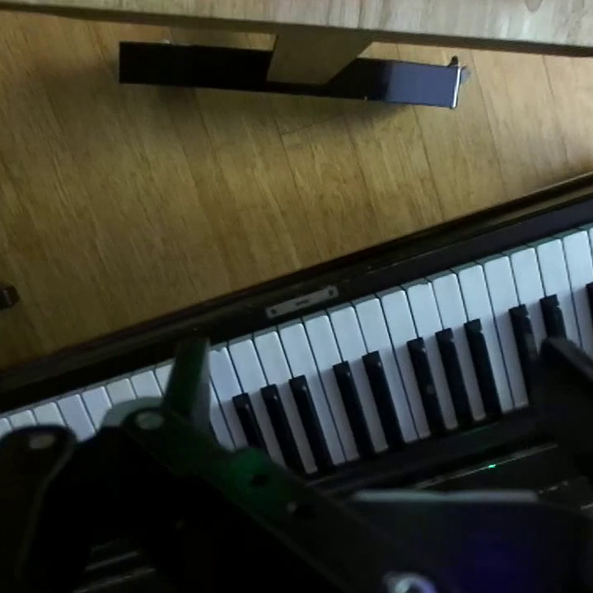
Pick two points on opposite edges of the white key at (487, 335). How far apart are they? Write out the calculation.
Actual size ≈ 14.1 cm
Edges: (467, 267), (509, 410)
Size in pixels = √((509 − 467)² + (410 − 267)²) = 149 px
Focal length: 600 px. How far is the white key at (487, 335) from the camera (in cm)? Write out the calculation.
Depth = focal length × actual size / size in pixels = 600 × 14.1 / 149 = 56.8 cm
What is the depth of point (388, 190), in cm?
125.4
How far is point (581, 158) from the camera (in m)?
1.24
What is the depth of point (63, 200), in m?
1.26
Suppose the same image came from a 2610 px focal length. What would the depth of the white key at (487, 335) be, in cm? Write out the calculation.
Depth = focal length × actual size / size in pixels = 2610 × 14.1 / 149 = 247.0 cm
